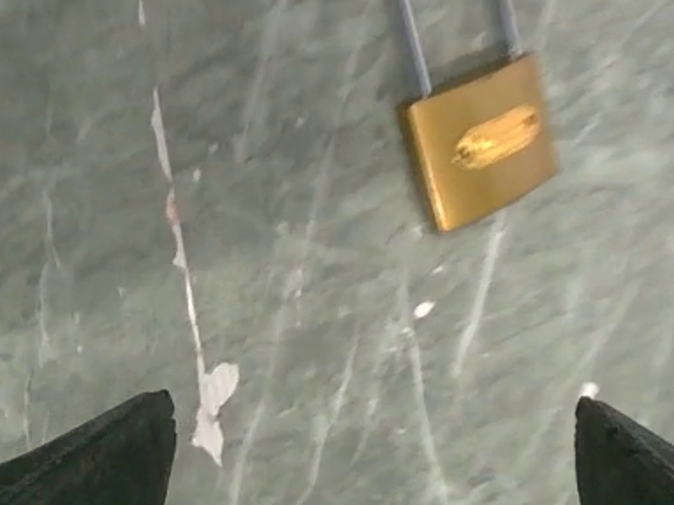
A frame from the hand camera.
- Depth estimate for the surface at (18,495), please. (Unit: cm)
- 9.4 cm.
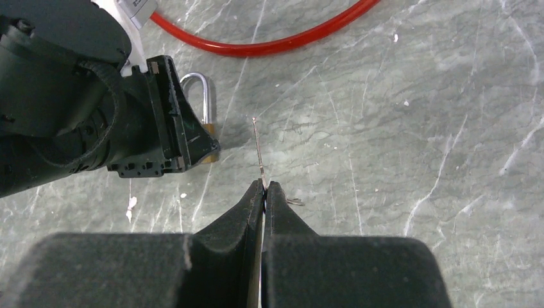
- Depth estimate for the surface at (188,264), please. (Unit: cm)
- 3.4 cm.
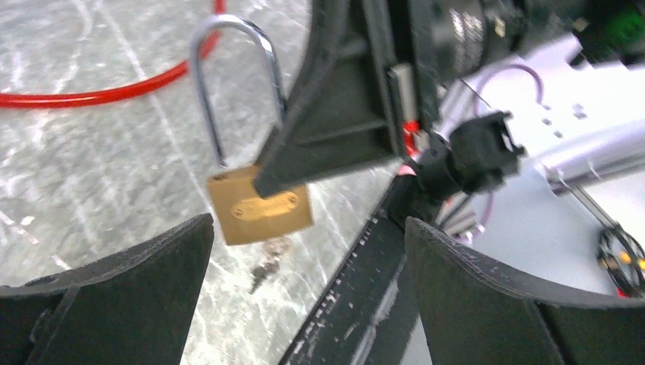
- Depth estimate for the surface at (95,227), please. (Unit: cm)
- 29.5 cm.
